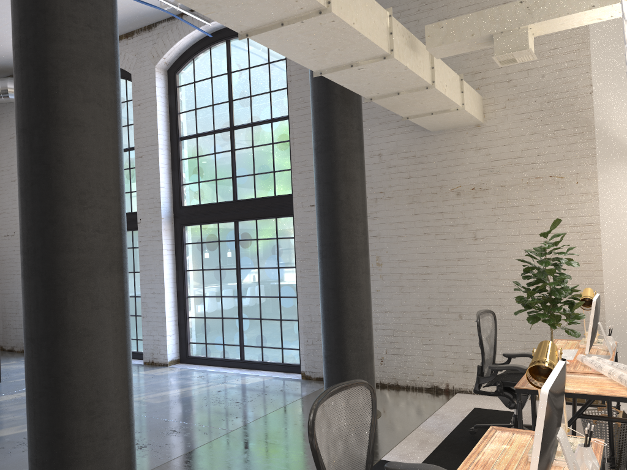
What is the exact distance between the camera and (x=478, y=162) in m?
6.02

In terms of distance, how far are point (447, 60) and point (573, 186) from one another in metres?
1.98

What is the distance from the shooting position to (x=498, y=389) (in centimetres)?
438

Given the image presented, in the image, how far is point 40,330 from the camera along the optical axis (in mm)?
2671

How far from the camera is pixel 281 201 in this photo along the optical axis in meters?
7.69

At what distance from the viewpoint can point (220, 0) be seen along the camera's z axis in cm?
281

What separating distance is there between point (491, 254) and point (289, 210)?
9.50 feet

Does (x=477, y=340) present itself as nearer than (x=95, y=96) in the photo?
No

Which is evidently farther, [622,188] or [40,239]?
[622,188]

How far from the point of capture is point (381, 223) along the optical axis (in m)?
6.62

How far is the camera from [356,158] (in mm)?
5390

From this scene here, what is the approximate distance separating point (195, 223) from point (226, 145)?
131 cm

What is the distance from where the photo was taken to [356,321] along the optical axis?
5.32 metres

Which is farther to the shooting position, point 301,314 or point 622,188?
point 301,314

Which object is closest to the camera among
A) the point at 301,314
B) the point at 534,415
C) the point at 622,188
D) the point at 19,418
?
the point at 534,415

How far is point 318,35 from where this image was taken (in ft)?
10.9

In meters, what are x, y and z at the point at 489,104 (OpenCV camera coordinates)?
(1.93, -1.52, 5.95)

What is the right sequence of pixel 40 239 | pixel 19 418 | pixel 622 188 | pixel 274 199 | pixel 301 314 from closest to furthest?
pixel 40 239, pixel 622 188, pixel 19 418, pixel 301 314, pixel 274 199

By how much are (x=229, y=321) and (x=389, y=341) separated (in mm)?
2785

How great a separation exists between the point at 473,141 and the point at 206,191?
4232 mm

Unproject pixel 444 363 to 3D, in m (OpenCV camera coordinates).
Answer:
(1.50, 1.38, 6.24)

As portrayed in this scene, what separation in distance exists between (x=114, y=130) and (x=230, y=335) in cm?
575

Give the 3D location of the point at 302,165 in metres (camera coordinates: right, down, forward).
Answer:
(-0.14, -1.03, 7.19)
